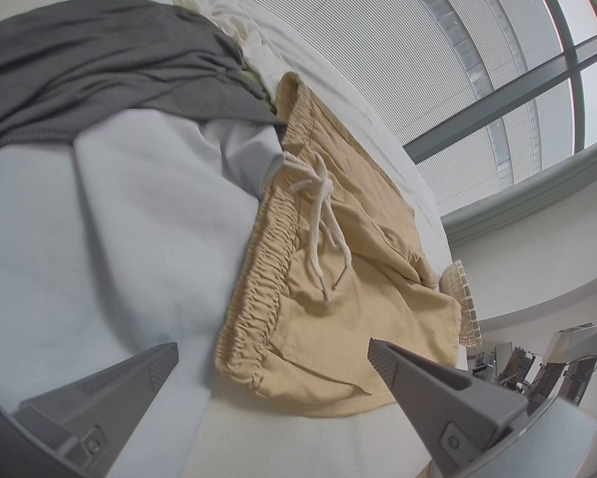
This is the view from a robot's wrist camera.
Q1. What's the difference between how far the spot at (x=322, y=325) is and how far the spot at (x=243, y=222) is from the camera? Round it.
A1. 3 cm.

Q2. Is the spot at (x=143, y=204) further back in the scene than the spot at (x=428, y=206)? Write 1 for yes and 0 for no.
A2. 0

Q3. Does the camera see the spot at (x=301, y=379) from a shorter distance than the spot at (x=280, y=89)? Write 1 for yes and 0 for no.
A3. 1

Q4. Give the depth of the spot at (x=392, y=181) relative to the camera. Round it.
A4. 49 cm.

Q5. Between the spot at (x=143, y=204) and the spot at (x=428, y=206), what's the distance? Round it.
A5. 108 cm.

